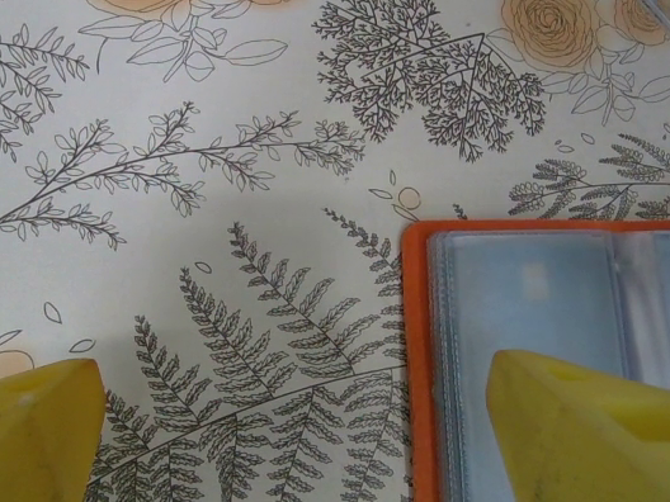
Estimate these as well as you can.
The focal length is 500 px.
Looking down the gripper's axis, the fingertips are behind the card holder @ x=590, y=298 by 5.2 centimeters.
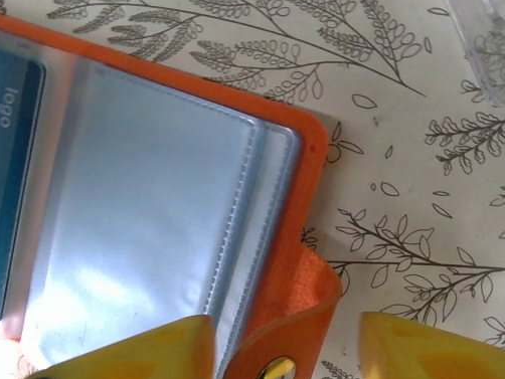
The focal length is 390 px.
Looking down the gripper's axis, the fingertips are behind the orange card holder @ x=298, y=292 by 1.2 centimeters.
